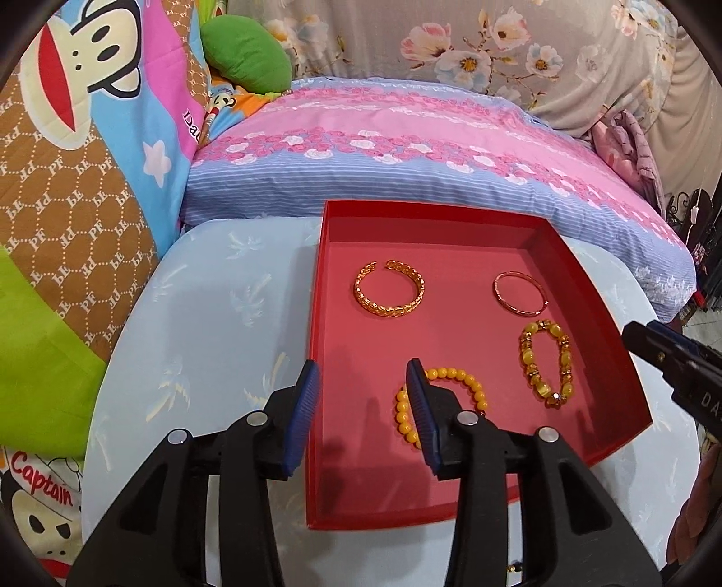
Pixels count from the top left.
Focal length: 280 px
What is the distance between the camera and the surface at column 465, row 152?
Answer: Approximately 388 millimeters.
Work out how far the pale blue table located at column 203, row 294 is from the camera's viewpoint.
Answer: Approximately 222 millimeters.
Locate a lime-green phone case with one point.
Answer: Not in the image.
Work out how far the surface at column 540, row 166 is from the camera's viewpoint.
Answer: Approximately 411 millimeters.
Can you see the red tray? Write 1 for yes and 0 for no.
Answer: 1
